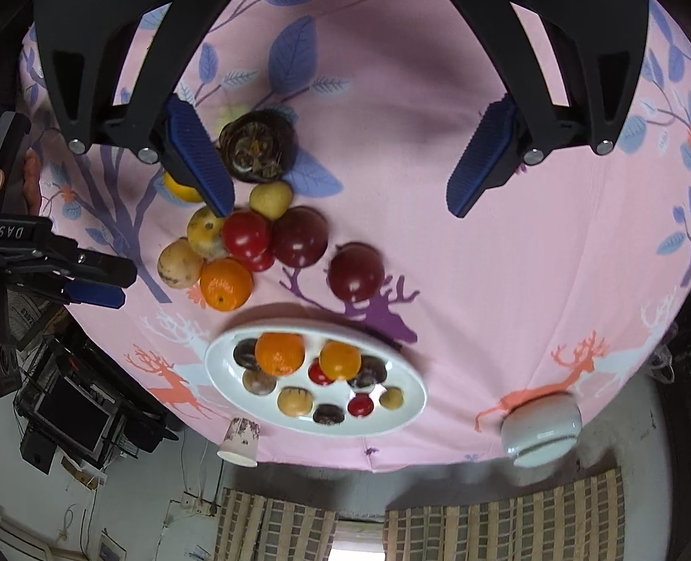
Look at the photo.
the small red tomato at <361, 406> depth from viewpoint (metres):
0.322
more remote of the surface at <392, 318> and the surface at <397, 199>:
surface at <392, 318>
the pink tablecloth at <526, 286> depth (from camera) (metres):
0.203
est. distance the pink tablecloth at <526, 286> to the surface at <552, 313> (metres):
0.052
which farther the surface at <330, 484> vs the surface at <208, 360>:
surface at <330, 484>
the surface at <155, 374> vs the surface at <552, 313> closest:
surface at <552, 313>
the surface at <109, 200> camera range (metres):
0.190
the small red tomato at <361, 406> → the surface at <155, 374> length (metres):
0.336
